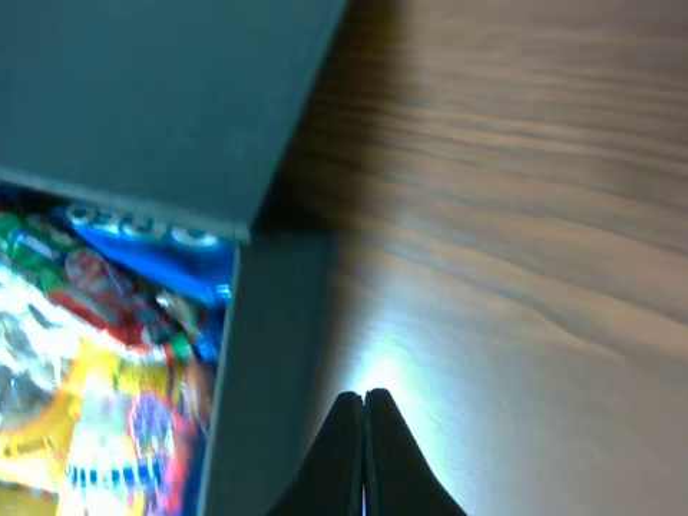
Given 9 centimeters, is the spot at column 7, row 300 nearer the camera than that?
no
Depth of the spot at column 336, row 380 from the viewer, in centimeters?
It's roughly 23.5 centimeters from the lens.
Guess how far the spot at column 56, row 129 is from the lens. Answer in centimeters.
I'd estimate 19.0 centimeters.
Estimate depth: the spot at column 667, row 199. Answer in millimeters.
The camera is 178 millimeters from the spot at column 667, row 199.
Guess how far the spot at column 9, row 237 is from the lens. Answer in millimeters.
Around 212 millimeters.
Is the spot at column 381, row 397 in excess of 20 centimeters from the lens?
no
